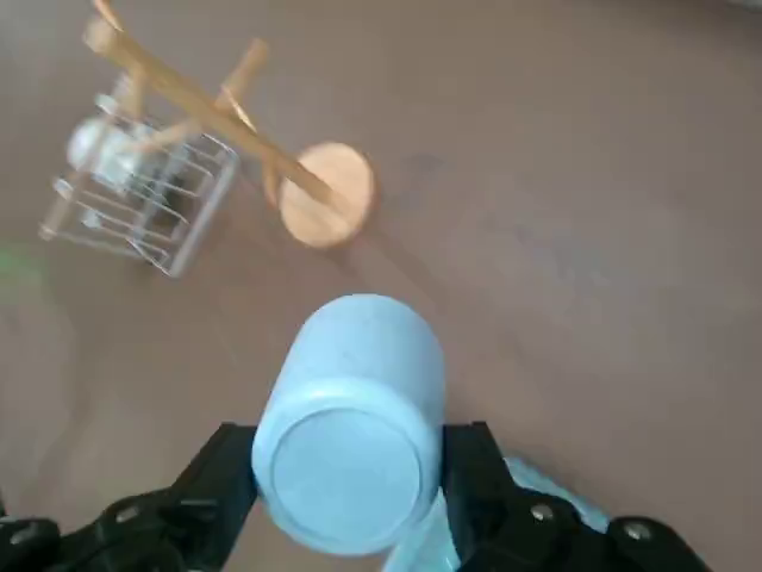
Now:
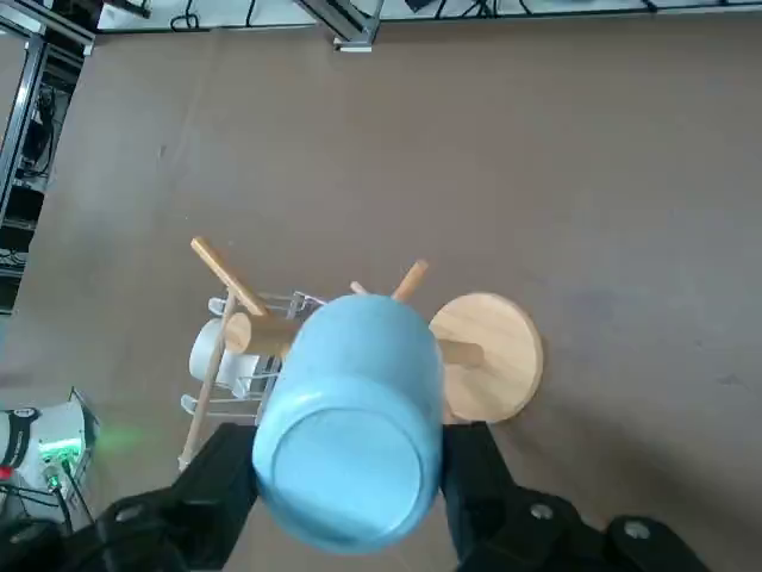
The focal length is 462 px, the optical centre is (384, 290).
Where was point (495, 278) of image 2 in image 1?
[356, 136]
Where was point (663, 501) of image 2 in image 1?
[430, 309]
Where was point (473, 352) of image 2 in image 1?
[322, 188]
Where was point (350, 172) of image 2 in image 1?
[261, 31]
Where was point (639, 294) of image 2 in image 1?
[453, 159]
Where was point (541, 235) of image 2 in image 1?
[397, 106]
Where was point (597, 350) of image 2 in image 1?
[414, 199]
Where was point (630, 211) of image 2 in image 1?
[463, 95]
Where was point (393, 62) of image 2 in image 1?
out of view
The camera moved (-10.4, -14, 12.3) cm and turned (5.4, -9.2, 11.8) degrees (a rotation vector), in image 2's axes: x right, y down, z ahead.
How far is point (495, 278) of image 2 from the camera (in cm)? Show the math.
Same point in image 1: (356, 136)
Lens distortion: small
Corrected for the turn = (356, 136) rotated by (-5.4, 9.2, -11.8) degrees = (404, 184)
Disparity in y = 184 − 278 = -94 px
Pixels from centre = 184 − 290 = -106 px
Depth = (focal length × move down − pixels from centre × move ahead) ÷ disparity = (462 × (-14) − (-106) × 12.3) ÷ (-94) = (-6468 − (-1303.8)) ÷ (-94) = -5164.2 ÷ (-94) = 54.9 cm
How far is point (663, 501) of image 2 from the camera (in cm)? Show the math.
Same point in image 1: (430, 309)
Lens distortion: small
Corrected for the turn = (430, 309) rotated by (-5.4, 9.2, -11.8) degrees = (515, 336)
Disparity in y = 336 − 501 = -165 px
Pixels from centre = 336 − 290 = 46 px
Depth = (focal length × move down − pixels from centre × move ahead) ÷ disparity = (462 × (-14) − 46 × 12.3) ÷ (-165) = (-6468 − 565.8) ÷ (-165) = -7033.8 ÷ (-165) = 42.6 cm
